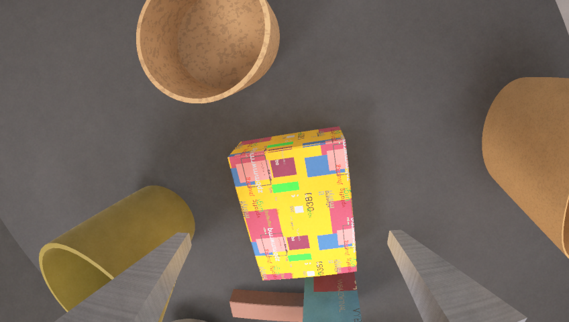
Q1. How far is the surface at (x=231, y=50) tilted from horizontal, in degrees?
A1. 0

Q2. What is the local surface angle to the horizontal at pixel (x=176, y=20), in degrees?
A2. 89

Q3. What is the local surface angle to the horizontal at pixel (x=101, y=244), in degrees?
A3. 83

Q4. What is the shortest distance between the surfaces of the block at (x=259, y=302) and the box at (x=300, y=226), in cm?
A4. 4.5

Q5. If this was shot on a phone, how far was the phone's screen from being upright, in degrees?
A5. 70

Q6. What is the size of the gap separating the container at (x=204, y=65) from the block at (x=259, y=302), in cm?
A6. 16.8

